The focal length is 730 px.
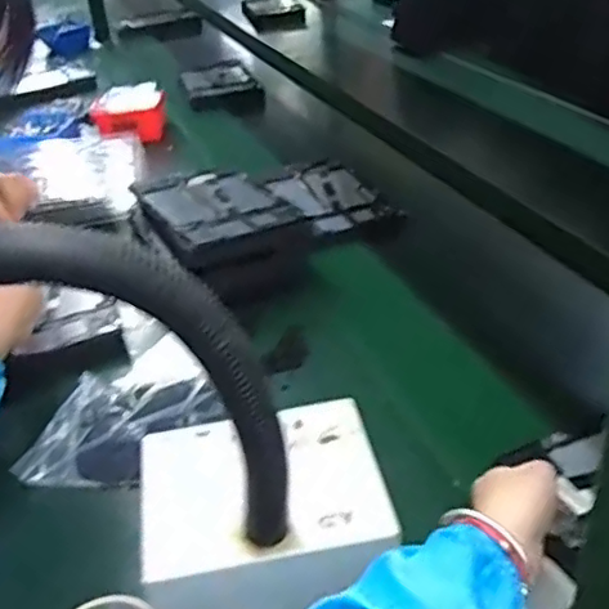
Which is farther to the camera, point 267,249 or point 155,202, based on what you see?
point 155,202

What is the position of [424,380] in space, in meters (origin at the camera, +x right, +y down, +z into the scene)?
(0.117, 0.073, 0.731)

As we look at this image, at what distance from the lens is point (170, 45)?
2122 millimetres

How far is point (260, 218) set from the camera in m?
0.865

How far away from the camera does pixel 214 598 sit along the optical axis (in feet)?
1.502

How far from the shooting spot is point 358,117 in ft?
5.314

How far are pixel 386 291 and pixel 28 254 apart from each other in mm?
549

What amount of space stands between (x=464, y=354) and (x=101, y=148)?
757 mm

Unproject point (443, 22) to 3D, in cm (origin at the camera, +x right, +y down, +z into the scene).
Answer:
(33.8, -69.5, 177.9)

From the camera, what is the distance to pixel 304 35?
224.1cm

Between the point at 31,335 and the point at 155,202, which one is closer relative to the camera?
the point at 31,335

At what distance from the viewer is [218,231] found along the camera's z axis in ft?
2.725

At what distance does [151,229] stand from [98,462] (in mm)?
340

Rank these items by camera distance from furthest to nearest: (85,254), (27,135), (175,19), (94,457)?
(175,19) → (27,135) → (94,457) → (85,254)

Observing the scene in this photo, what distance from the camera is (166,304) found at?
352mm

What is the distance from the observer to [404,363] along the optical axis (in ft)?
2.474

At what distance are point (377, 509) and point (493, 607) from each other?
4.23 inches

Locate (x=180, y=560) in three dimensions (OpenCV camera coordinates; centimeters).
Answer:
(-7.5, 15.3, 44.3)

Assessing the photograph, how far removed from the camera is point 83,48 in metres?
2.091

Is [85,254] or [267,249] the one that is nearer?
[85,254]

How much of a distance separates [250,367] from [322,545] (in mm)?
321

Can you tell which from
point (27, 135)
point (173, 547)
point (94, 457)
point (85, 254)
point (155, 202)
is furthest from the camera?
point (27, 135)

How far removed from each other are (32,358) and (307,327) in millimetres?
301
